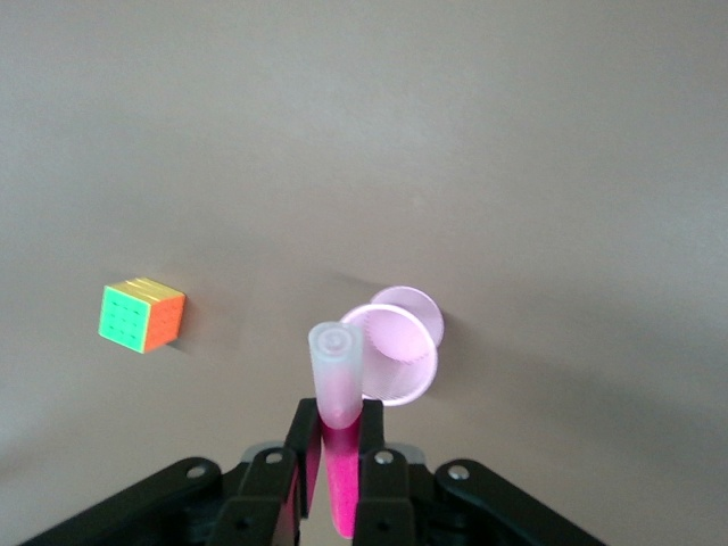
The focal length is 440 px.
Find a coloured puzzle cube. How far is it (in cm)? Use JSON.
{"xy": [142, 315], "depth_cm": 47.5}
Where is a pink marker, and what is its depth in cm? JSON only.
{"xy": [338, 369], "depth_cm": 13.2}
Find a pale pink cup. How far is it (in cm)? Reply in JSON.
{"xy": [393, 354], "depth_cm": 46.2}
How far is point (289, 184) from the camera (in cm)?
47.0
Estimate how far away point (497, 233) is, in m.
0.424
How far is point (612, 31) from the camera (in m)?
0.374
